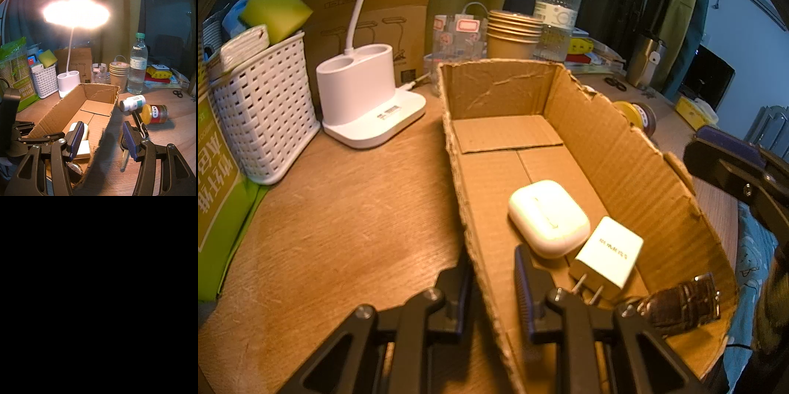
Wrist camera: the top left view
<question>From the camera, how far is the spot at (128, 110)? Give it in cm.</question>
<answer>It's roughly 27.6 cm from the lens.</answer>
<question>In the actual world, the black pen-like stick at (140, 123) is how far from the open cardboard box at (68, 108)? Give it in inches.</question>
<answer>About 7.6 in apart.</answer>
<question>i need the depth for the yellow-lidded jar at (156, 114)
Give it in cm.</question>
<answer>About 19.5 cm from the camera.</answer>
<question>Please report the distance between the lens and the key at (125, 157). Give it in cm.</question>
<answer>The key at (125, 157) sits about 15.7 cm away.</answer>
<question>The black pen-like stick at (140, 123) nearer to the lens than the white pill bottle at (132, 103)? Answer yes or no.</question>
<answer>Yes.</answer>
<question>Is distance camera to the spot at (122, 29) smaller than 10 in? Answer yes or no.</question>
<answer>No.</answer>
